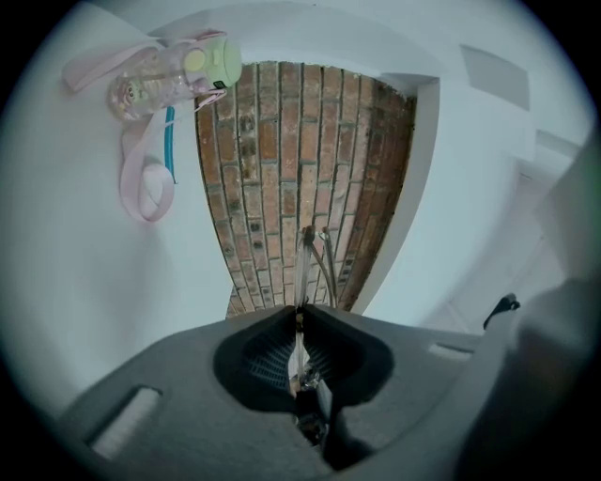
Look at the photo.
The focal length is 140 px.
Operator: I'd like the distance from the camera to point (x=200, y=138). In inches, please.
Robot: About 11.9 in.
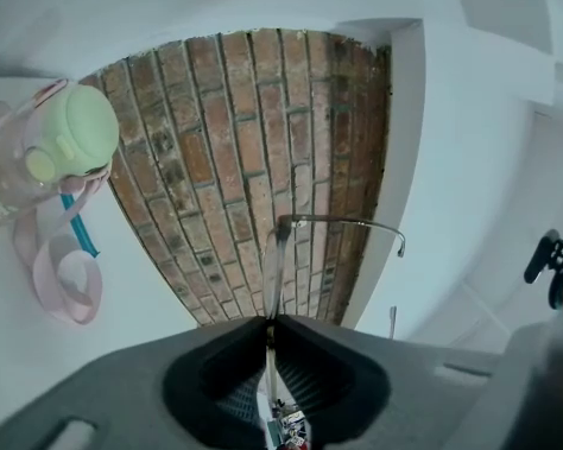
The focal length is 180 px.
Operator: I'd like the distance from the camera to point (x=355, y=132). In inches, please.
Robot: About 16.9 in.
